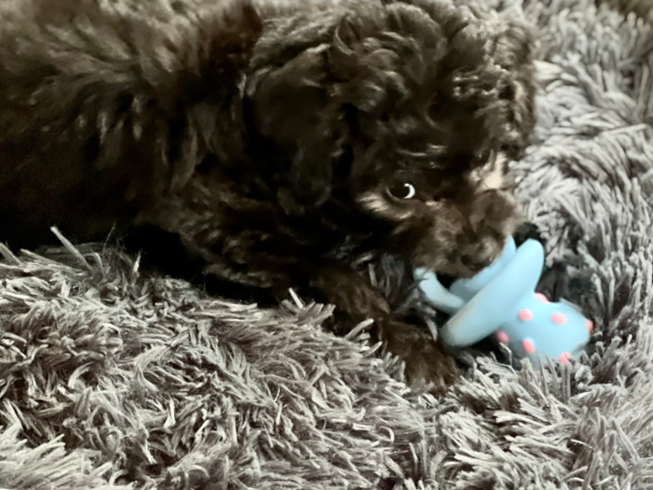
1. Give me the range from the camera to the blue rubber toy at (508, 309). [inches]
Close to 18.7 in.
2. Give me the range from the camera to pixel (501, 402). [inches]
Close to 17.9 in.
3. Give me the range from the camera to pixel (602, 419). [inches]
Close to 17.2 in.
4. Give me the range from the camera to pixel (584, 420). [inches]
Close to 17.4 in.
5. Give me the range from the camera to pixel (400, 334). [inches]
Close to 19.1 in.
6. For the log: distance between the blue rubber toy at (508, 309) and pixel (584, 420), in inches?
Around 2.4 in, point to point.
